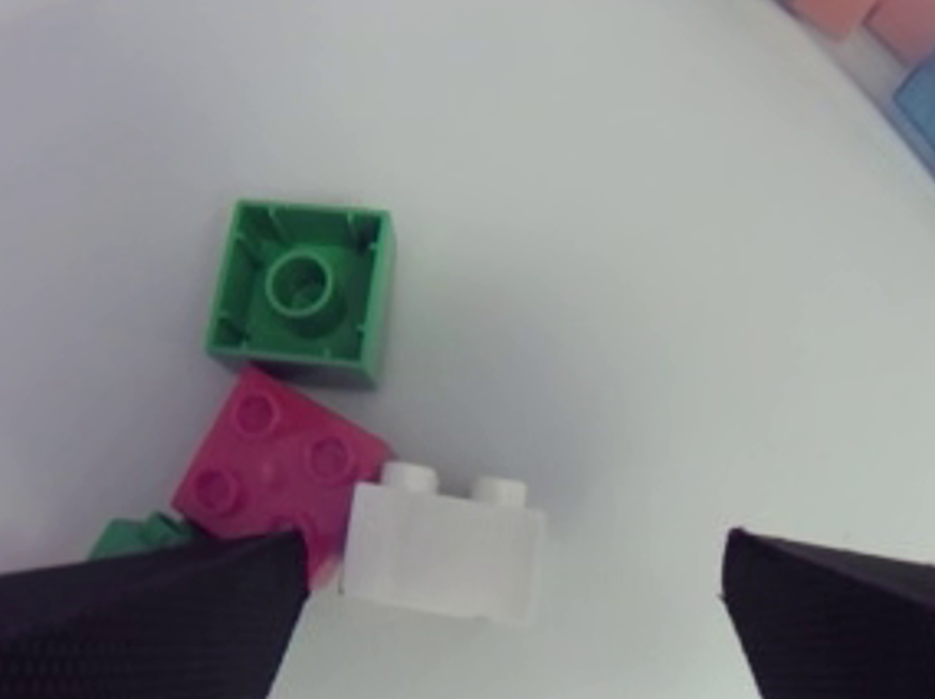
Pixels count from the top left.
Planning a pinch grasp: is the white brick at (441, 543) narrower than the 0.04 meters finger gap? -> Yep.
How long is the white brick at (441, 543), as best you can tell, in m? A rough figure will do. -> 0.03 meters.
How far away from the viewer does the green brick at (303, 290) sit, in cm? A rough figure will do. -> 15 centimeters.
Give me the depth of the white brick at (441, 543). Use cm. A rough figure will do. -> 12 centimeters.
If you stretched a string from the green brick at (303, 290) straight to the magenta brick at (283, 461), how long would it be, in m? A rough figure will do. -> 0.04 meters.
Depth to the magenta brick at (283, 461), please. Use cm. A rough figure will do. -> 13 centimeters.
